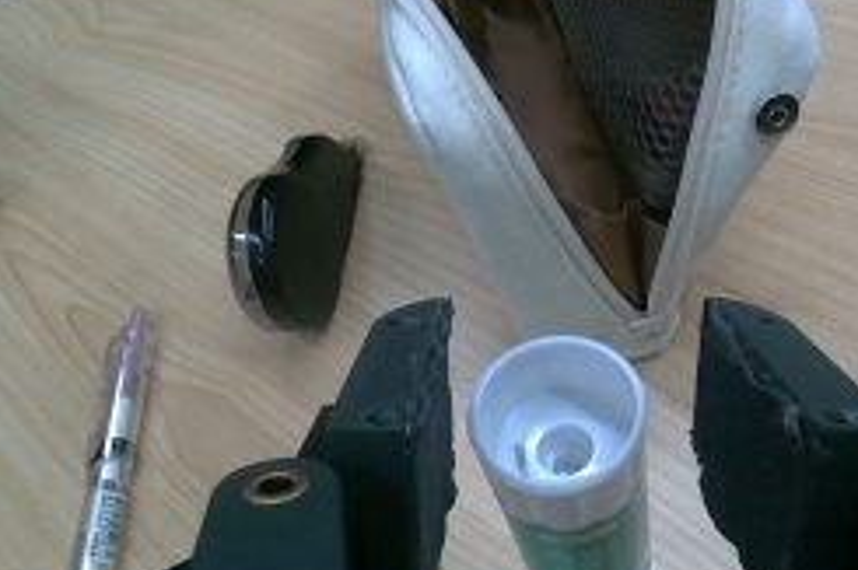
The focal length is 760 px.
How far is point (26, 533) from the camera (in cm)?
22.0
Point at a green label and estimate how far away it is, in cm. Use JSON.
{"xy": [590, 564], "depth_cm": 12.2}
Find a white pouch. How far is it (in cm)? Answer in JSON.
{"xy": [600, 33], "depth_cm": 22.4}
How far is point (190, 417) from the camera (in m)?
0.235
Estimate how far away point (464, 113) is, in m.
0.156
